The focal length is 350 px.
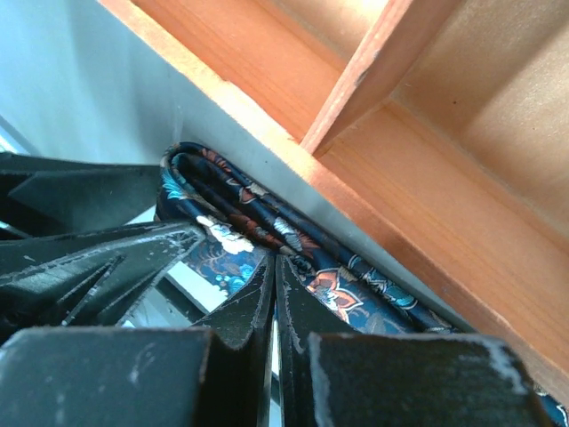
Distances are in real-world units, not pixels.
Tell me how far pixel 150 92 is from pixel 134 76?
0.012m

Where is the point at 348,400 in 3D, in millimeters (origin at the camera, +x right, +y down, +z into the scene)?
(5, 16, 30)

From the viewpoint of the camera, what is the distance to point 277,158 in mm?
146

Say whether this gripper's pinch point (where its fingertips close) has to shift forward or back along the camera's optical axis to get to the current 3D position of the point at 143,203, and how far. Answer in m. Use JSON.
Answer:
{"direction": "forward", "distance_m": 0.045}

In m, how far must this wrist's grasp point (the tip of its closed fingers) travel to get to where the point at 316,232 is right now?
0.022

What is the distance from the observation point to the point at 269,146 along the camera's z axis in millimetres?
77

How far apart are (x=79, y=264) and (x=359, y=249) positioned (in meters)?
0.111

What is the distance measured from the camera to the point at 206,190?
16.1 cm

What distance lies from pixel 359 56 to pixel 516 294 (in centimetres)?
5.7

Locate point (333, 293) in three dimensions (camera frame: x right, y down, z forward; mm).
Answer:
(21, 32, 145)

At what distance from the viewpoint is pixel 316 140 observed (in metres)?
0.069

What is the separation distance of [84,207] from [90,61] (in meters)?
0.080

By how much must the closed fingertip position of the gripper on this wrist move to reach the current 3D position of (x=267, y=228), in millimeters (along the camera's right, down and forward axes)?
(-4, -15, 4)

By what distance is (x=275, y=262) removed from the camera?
132 millimetres

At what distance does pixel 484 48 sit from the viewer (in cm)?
8.4

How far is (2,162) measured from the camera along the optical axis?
15.4cm

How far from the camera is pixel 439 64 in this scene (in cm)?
9.0

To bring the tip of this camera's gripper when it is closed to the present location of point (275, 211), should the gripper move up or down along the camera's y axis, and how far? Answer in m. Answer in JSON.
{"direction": "up", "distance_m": 0.022}

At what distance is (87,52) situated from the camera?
0.601 feet

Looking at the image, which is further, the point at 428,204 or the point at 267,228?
the point at 267,228

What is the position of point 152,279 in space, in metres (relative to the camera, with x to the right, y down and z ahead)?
(-0.061, 0.029, 0.162)

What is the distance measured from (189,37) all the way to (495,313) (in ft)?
0.287

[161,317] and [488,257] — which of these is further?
[161,317]

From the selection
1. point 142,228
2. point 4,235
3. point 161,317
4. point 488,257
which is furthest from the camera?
point 161,317

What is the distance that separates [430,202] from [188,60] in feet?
0.207

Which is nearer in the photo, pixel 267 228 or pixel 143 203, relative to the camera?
pixel 267 228

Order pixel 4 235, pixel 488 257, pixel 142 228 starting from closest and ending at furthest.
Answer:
pixel 488 257 → pixel 142 228 → pixel 4 235
